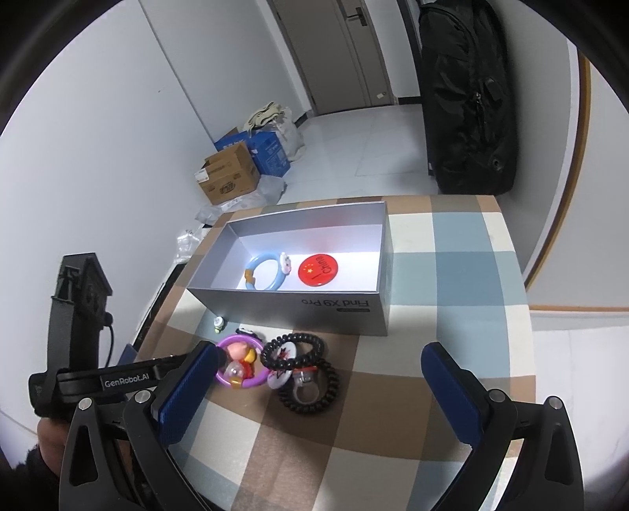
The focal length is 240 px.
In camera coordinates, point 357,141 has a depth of 1437 millimeters.
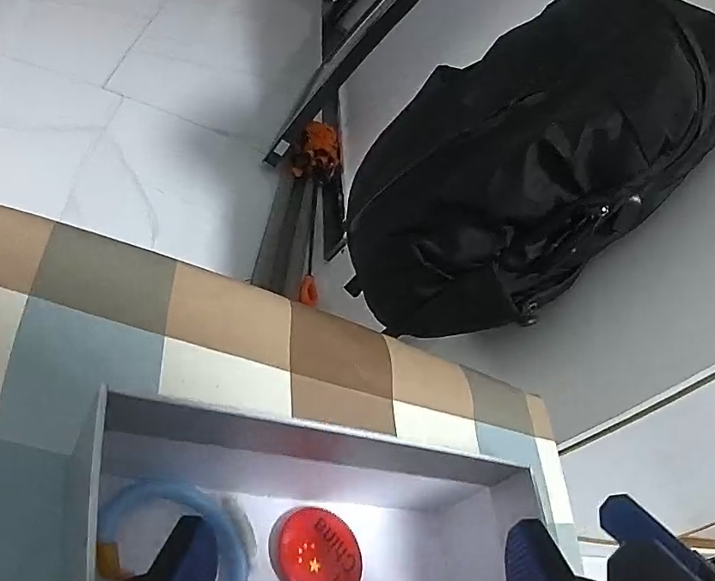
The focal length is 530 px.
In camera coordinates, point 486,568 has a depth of 211 millimeters.
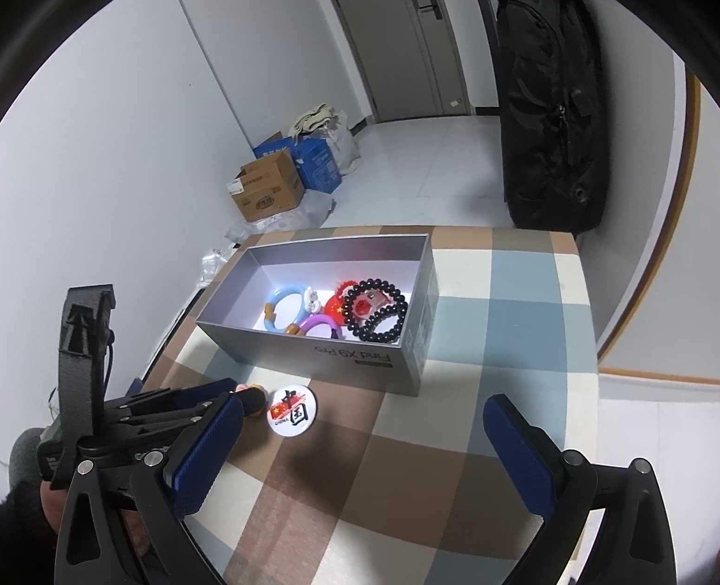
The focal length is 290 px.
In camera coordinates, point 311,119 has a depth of 1244 millimeters.
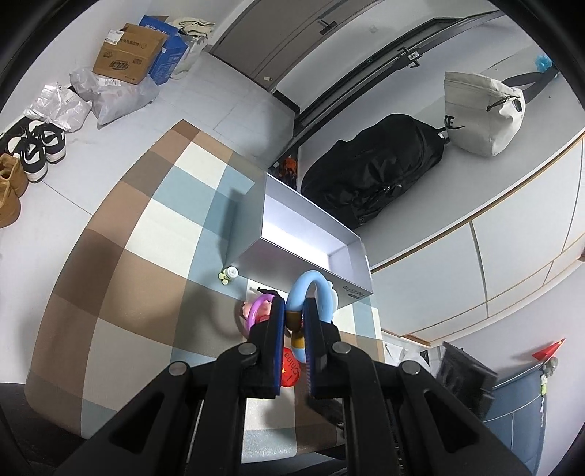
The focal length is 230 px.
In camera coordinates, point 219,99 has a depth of 1214 millimeters.
